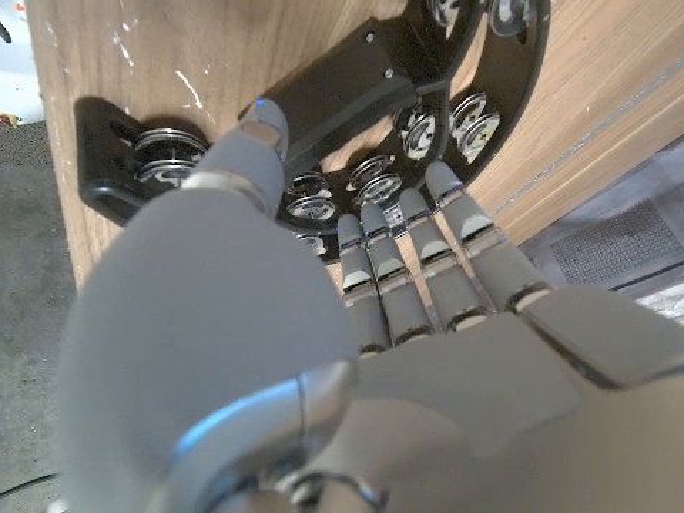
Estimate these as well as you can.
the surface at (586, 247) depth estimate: 0.555m
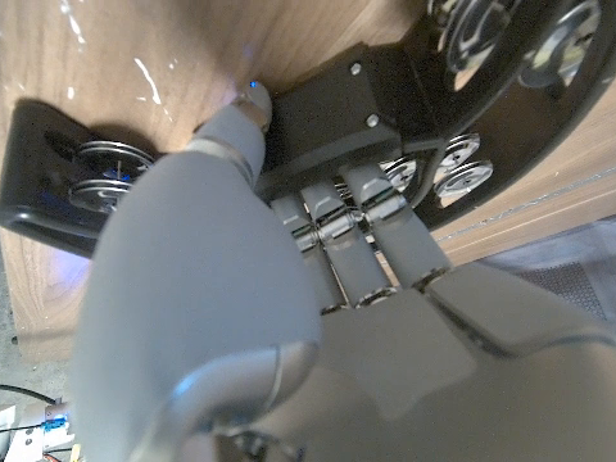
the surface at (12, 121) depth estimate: 0.098m
